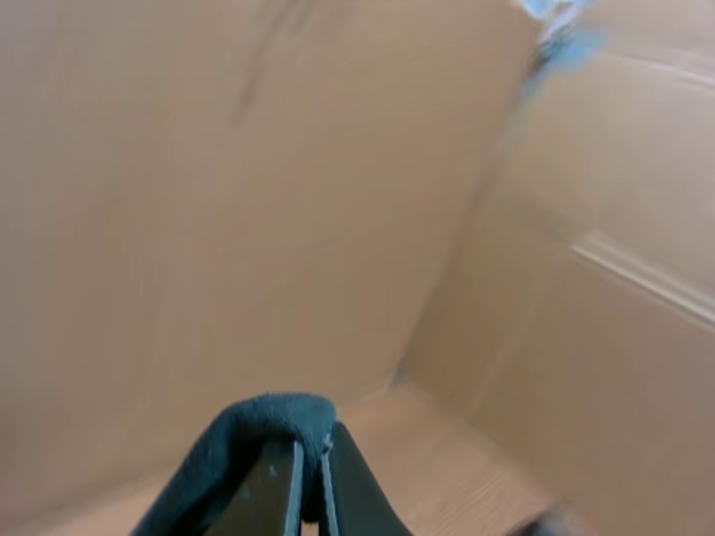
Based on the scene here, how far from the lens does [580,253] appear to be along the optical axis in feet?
2.977

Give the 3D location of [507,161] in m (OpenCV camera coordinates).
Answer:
(0.288, -0.208, 0.970)

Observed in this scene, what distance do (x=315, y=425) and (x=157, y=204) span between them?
42.6 centimetres

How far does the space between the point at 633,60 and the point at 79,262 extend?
35.13 inches

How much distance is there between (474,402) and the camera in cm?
106.1

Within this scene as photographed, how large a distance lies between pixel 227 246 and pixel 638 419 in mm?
767

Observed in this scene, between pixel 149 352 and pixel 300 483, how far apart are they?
548 millimetres

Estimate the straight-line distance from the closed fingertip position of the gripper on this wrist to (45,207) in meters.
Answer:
0.385

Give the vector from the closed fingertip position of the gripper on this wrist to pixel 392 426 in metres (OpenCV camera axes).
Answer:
(0.079, 0.292, 0.908)

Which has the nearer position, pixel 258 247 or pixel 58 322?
pixel 58 322

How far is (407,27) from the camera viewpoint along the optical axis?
1.955 feet

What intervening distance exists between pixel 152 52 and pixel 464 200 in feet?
2.270

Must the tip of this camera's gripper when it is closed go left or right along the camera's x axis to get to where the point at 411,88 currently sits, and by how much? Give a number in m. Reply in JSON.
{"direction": "right", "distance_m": 0.082}

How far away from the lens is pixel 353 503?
6.2 cm

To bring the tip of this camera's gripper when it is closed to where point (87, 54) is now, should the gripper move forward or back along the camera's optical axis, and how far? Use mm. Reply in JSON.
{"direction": "forward", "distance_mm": 245}

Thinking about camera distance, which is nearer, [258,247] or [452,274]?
[258,247]

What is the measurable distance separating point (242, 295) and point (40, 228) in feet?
0.914

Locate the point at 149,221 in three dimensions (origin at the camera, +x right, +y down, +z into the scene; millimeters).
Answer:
(-206, -47, 462)

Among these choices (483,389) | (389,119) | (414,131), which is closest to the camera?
(389,119)

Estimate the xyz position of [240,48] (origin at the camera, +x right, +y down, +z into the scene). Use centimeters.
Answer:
(-10.8, -20.3, 43.7)

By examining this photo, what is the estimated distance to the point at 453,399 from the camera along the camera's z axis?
3.576 ft

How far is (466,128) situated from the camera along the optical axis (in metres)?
0.831

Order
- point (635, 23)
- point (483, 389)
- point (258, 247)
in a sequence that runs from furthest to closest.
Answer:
1. point (483, 389)
2. point (635, 23)
3. point (258, 247)

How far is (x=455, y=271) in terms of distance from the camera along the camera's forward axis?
41.59 inches

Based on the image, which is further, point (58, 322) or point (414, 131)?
point (414, 131)

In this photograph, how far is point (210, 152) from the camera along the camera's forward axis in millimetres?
473

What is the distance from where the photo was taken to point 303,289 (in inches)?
28.38
